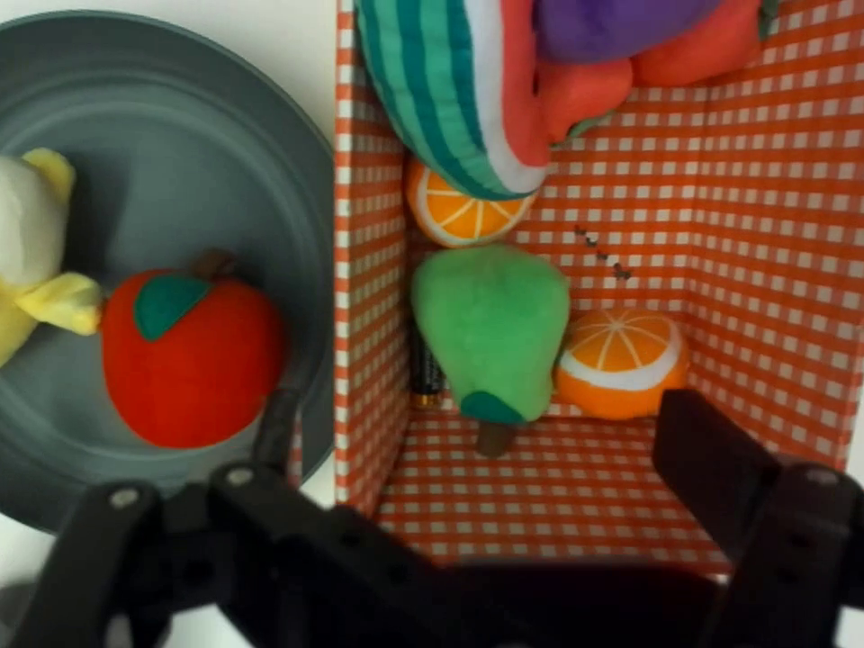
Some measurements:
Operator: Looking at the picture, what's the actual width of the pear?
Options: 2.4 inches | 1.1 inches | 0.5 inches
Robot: 2.4 inches
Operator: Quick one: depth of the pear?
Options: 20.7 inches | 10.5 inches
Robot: 10.5 inches
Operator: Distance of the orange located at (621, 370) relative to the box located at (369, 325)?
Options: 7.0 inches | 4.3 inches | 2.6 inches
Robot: 4.3 inches
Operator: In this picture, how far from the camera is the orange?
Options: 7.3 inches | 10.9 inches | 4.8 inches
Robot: 10.9 inches
